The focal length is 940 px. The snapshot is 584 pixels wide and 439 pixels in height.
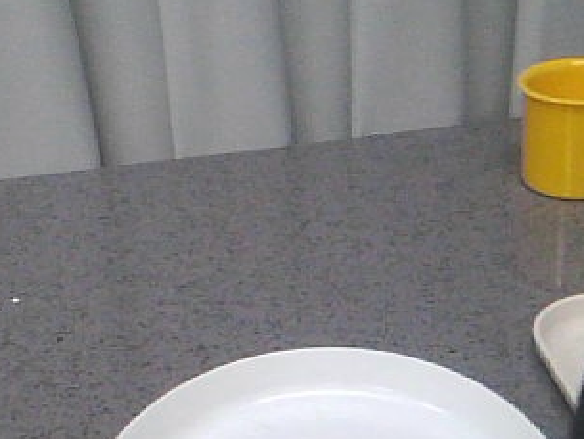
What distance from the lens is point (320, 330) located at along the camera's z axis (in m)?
0.501

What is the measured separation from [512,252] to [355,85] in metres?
0.210

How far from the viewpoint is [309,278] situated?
54.8 centimetres

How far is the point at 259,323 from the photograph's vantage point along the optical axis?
0.512 m

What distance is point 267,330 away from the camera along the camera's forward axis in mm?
504

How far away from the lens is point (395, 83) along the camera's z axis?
71.8 cm

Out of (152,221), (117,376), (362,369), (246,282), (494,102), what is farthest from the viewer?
(494,102)

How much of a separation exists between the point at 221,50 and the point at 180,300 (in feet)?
0.744

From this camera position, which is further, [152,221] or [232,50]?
[232,50]

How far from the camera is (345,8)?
0.699 meters

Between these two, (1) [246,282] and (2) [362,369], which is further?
(1) [246,282]

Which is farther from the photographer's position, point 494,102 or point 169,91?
point 494,102

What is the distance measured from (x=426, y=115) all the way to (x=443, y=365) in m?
0.308

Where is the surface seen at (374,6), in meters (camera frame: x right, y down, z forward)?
(0.059, -0.153, 0.685)

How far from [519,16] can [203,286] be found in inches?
12.93

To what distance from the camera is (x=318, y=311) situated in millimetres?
518

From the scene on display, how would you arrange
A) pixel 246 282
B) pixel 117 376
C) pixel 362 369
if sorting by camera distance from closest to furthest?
pixel 362 369
pixel 117 376
pixel 246 282

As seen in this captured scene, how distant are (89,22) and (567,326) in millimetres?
398

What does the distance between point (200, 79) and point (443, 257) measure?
24.2 cm

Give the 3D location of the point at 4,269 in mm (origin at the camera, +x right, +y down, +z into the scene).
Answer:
(-182, 32, 583)

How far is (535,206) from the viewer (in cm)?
61.0

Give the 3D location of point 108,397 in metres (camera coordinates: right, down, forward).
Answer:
(-0.091, 0.089, 0.462)

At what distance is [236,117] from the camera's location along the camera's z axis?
714 mm
